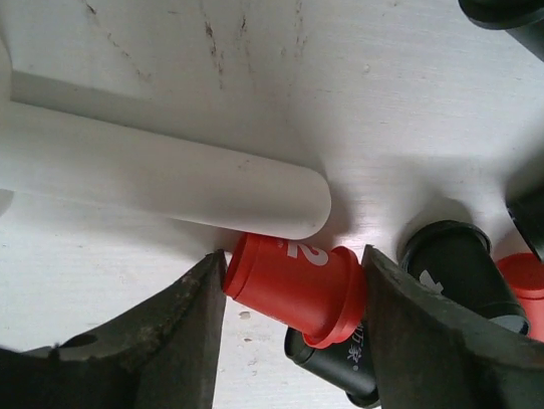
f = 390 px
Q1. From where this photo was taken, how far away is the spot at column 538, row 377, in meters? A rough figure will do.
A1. Around 0.05 m

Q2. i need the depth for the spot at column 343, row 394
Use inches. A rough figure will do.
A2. Around 8 in

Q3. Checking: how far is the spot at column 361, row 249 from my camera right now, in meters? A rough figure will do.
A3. Around 0.16 m

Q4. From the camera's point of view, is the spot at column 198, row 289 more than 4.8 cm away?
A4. Yes

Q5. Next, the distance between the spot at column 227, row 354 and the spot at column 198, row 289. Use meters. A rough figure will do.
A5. Around 0.09 m

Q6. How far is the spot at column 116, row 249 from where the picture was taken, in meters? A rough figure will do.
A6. Around 0.14 m

